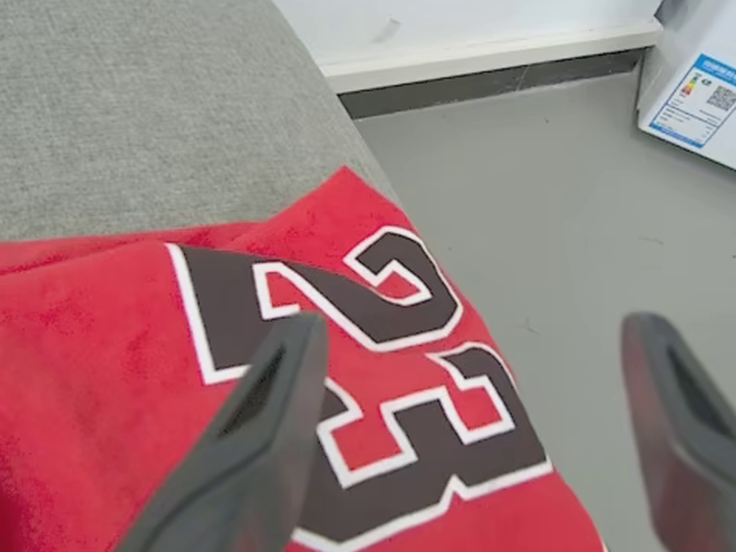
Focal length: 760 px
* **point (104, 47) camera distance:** 27.4cm
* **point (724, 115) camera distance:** 86.4cm
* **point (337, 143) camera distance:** 28.6cm
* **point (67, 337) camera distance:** 17.3cm
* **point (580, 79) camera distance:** 100.4cm
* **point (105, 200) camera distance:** 23.3cm
